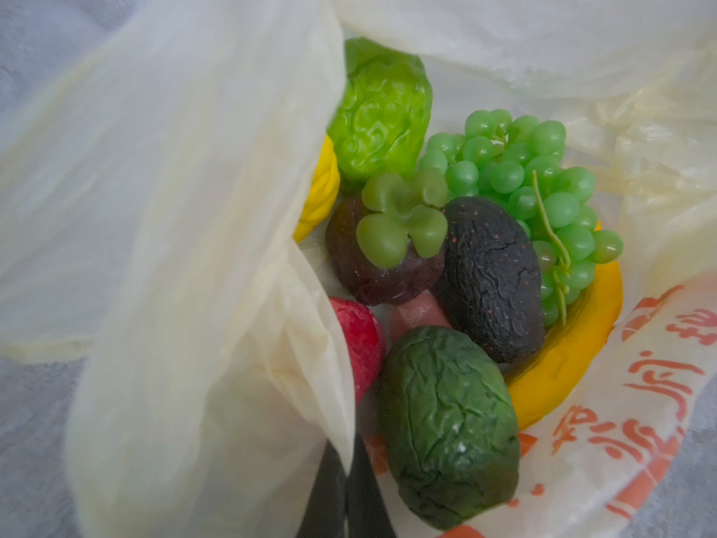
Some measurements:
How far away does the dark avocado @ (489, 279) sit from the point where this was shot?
The camera sees the dark avocado @ (489, 279) at a depth of 13.7 cm.
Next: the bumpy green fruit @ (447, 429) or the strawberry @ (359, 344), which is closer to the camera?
Of the two, the bumpy green fruit @ (447, 429) and the strawberry @ (359, 344), the one nearest the camera is the bumpy green fruit.
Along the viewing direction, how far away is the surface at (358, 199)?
The surface at (358, 199) appears at a camera distance of 12.8 cm.
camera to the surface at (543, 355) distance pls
Measured from the camera, the surface at (543, 355) is 14.8 cm away.
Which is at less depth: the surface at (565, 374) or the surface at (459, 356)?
For the surface at (565, 374) versus the surface at (459, 356), closer to the camera is the surface at (459, 356).
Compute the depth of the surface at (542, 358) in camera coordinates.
Measured from the camera, the surface at (542, 358) is 14.6 cm away.
